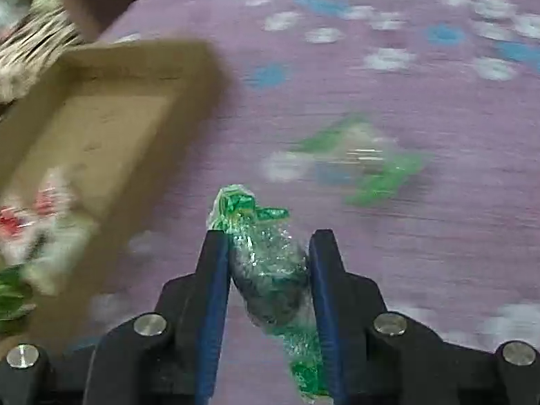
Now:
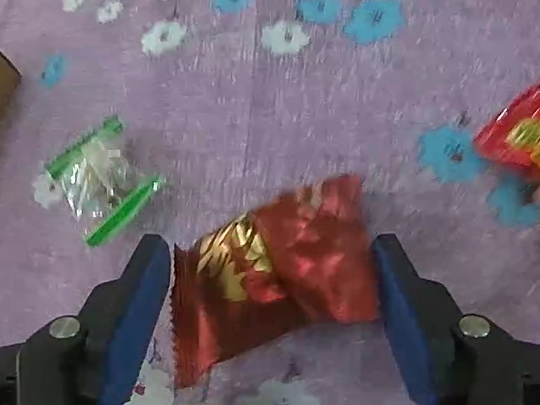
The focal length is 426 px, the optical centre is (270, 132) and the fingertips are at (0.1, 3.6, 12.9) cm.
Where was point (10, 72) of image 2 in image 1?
[219, 74]
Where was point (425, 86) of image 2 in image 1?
out of view
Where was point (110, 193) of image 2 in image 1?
[370, 171]
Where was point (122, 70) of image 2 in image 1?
[348, 81]
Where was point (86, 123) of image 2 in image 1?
[317, 119]
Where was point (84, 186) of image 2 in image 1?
[341, 165]
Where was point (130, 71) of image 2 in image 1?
[357, 82]
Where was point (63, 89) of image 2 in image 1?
[282, 92]
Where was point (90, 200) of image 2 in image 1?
[346, 176]
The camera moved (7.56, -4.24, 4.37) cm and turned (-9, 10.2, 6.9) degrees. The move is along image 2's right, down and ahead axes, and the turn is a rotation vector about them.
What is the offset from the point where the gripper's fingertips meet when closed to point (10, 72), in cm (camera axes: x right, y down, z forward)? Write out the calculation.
Match in image 1: (219, 74)
Lens distortion: too large to triangulate
Depth by eye ≈ 24.3 cm
Right of the camera ≈ -17.4 cm
Down from the camera ≈ -4.0 cm
From the fingertips = (right, down, depth) - fingertips = (-17.4, -4.0, 24.3) - (0.1, 3.6, 12.9) = (-17.5, -7.6, 11.4) cm
Between the fingers? no
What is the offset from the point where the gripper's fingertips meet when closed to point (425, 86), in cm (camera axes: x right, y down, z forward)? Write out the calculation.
Match in image 1: out of view, so can't triangulate
Depth by eye ≈ 14.9 cm
Right of the camera ≈ 5.7 cm
Down from the camera ≈ -1.7 cm
From the fingertips = (right, down, depth) - fingertips = (5.7, -1.7, 14.9) - (0.1, 3.6, 12.9) = (5.6, -5.3, 2.0) cm
Between the fingers? no
